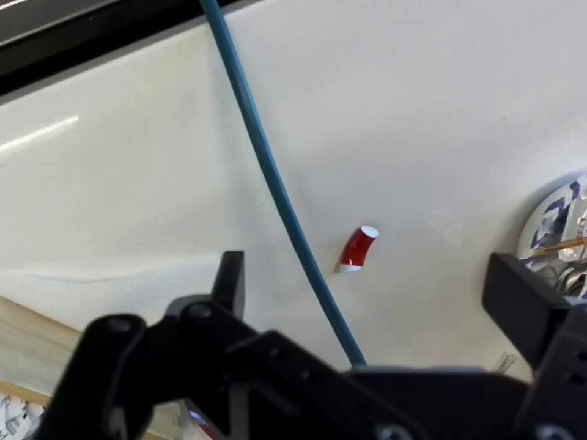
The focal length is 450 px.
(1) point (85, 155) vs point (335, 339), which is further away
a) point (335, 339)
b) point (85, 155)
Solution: a)
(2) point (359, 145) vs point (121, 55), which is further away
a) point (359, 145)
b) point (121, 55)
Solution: a)
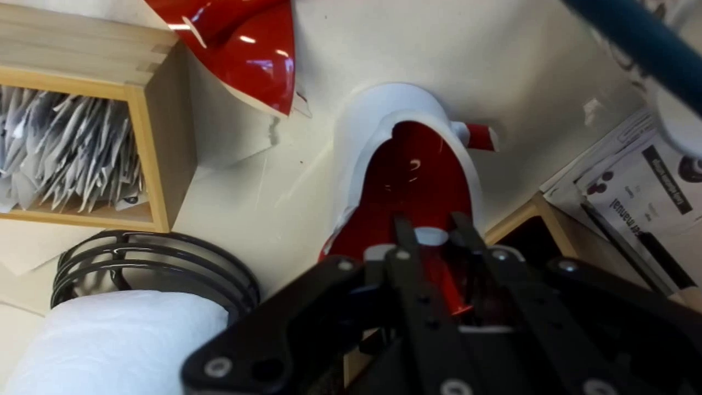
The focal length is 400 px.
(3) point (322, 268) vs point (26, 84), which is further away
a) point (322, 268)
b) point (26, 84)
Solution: b)
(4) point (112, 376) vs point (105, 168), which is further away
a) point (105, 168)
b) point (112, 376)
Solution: b)
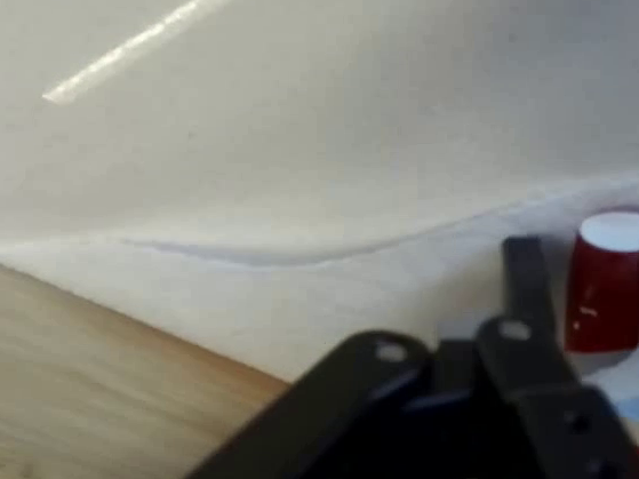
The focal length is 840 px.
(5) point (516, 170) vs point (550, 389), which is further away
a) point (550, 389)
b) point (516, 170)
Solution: b)
